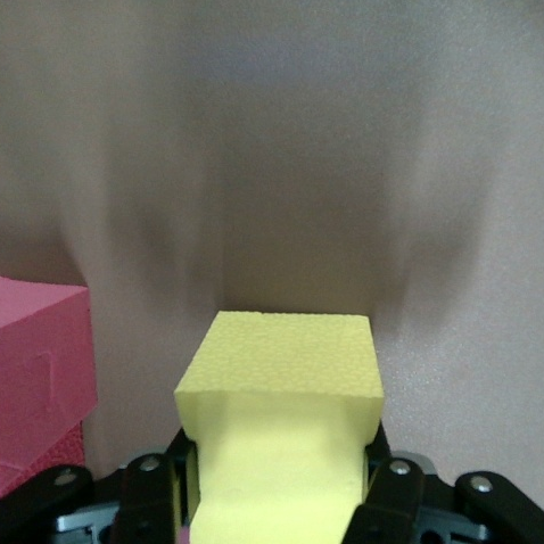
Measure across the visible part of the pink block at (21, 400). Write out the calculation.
True size ≈ 7.6 cm
Edge pixels: (21, 282), (21, 472)
Size in the image = 472 - 282 = 190 px
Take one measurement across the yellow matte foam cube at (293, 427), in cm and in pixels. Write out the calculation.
True size ≈ 5.5 cm
Edge pixels: (184, 427), (376, 427)
Size in the image = 376 - 184 = 192 px
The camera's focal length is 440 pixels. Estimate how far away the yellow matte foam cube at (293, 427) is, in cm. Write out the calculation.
Distance from the camera = focal length * true size / size in the image = 440 * 5.5 / 192 = 12.6 cm
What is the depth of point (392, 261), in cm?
17.1
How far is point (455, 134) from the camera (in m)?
0.156
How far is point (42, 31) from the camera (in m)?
0.166
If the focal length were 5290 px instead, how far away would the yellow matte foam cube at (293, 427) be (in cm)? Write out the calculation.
Distance from the camera = focal length * true size / size in the image = 5290 * 5.5 / 192 = 151.5 cm
